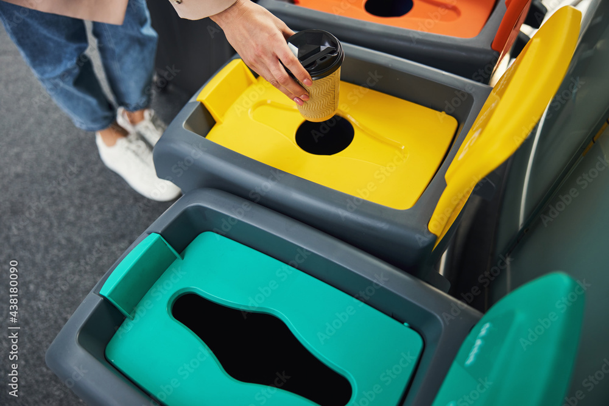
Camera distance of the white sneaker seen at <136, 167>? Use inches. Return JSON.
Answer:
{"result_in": 40.4}
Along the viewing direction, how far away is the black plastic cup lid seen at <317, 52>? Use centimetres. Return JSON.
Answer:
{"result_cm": 60.8}
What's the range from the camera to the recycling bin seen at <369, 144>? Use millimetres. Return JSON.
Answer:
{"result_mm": 715}
